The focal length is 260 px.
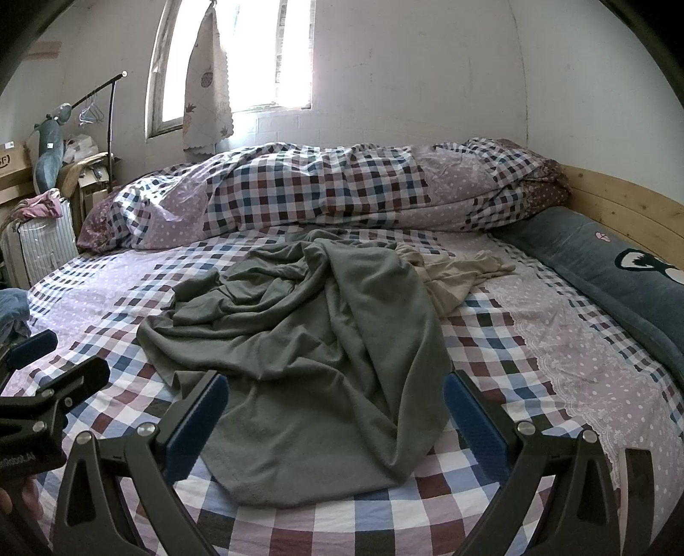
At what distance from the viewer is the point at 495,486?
0.452 ft

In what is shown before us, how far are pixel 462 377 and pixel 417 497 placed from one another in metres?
0.12

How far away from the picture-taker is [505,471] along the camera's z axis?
0.05 metres

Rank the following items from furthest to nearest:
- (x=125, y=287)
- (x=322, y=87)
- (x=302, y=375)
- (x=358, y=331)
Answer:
(x=322, y=87)
(x=125, y=287)
(x=358, y=331)
(x=302, y=375)

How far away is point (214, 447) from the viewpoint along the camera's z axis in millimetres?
166

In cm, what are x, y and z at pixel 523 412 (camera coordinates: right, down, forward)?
(20.5, 12.7, 21.7)

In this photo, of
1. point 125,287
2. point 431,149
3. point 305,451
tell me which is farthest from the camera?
point 431,149

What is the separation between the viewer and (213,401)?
88 millimetres

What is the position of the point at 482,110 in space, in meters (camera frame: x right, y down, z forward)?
(0.737, -0.955, 0.935)

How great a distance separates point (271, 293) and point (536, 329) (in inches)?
16.75

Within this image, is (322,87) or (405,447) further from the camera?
(322,87)

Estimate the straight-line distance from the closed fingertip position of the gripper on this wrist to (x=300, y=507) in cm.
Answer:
10.3

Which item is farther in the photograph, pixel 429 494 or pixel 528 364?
pixel 528 364

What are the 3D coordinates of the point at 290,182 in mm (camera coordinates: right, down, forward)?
(-131, -321, 683)

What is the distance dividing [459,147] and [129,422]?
3.746ft

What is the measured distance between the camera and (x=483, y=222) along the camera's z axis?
2.475 ft

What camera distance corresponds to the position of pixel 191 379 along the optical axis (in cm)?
21.7

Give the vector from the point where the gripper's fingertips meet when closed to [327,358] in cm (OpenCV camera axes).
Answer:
(-1.1, 2.2, 12.2)

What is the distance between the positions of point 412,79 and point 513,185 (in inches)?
29.22

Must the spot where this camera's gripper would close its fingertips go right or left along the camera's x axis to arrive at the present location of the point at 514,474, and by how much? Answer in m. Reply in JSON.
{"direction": "right", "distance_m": 0.044}

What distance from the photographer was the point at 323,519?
0.402ft

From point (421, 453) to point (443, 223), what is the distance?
72.4 centimetres

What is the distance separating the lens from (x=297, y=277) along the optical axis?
1.299 feet

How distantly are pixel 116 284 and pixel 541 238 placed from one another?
47.67 inches

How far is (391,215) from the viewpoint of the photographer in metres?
0.72

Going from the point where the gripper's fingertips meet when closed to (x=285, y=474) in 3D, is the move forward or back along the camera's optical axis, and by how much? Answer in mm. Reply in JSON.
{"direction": "forward", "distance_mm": 23}

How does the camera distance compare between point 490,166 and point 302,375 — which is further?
point 490,166
